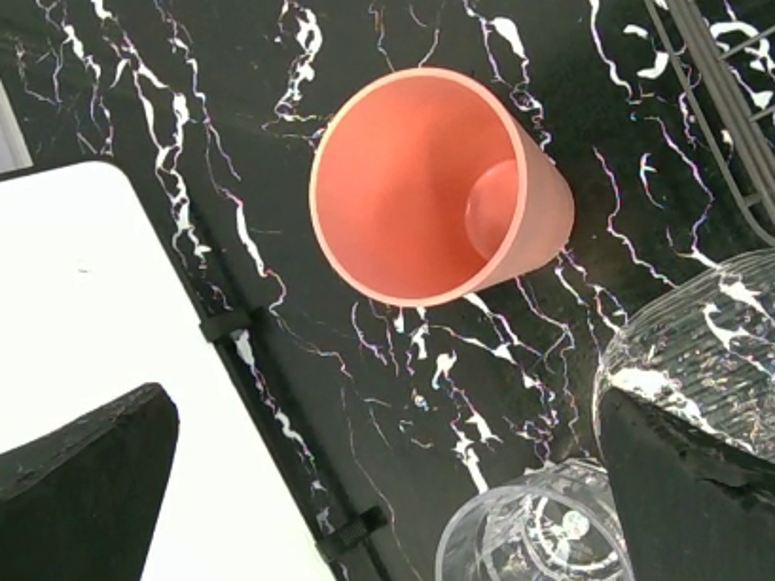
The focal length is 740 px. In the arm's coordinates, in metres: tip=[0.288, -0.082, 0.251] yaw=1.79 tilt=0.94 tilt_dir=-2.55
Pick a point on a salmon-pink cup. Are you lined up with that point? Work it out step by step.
Salmon-pink cup: pixel (425, 195)
Spot straight below the gripper: (612, 338)
Gap right in the picture ~ -0.083 m
Gap up in the picture ~ 0.069 m
Picture right, in the arm's axes = (cos(yaw), sin(yaw)) = (cos(1.79), sin(1.79)) = (-0.217, 0.976)
Picture up, in the arm's axes = (-sin(yaw), cos(yaw)) = (-0.976, -0.217)
Move = gap right * picture right + gap up * picture up = -0.083 * (-0.217, 0.976) + 0.069 * (-0.976, -0.217) = (-0.049, -0.096) m
Target = tip + move = (0.288, -0.082) + (-0.049, -0.096) = (0.239, -0.178) m
Distance to move = sqrt((-0.049)**2 + (-0.096)**2) = 0.108 m
Lined up (within 0.02 m)? 0.108 >= 0.02, so no
